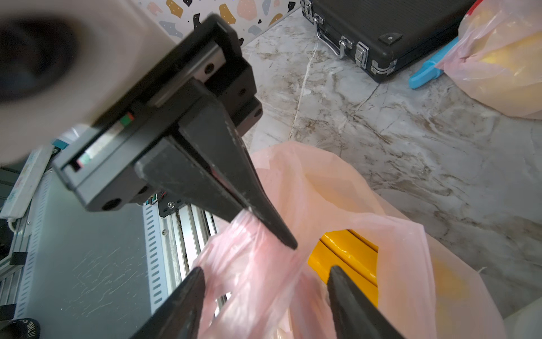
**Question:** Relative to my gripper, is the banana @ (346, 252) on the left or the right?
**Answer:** Going by the photo, right.

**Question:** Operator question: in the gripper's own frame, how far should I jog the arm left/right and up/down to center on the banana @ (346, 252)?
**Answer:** You'd move 3.9 inches to the right and 4.3 inches down.

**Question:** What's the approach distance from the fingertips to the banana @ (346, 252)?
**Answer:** 4.3 inches along the approach axis.

